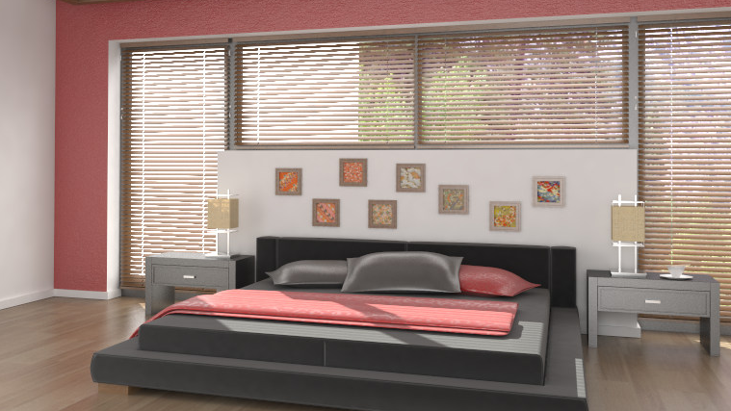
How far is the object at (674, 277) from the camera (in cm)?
510.2
